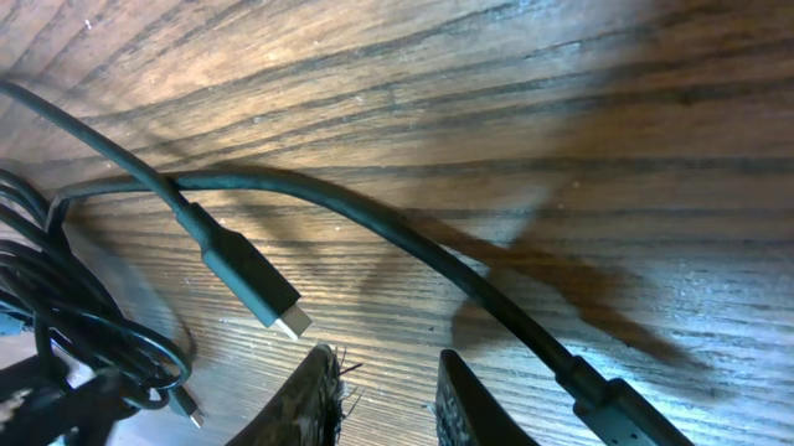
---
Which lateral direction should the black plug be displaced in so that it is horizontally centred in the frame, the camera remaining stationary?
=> Right.
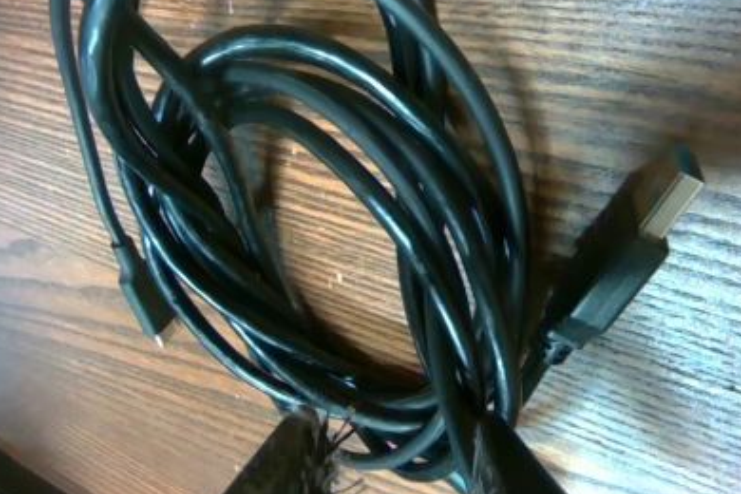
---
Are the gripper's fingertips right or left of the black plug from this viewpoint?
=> Left.
